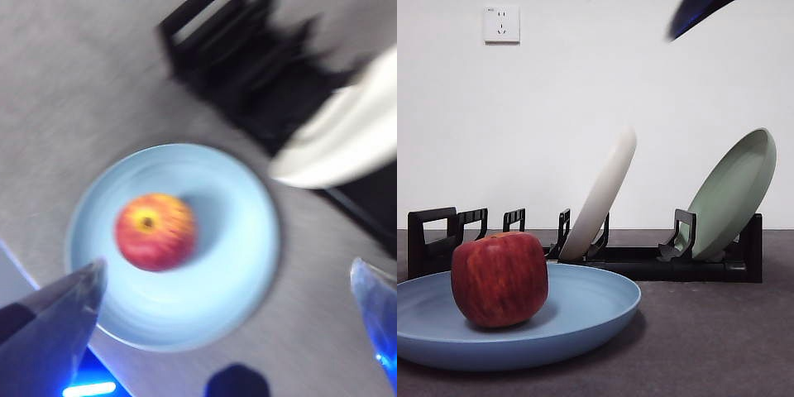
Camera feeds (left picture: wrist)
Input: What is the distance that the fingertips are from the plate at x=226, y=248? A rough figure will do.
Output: Estimated at 24 cm.
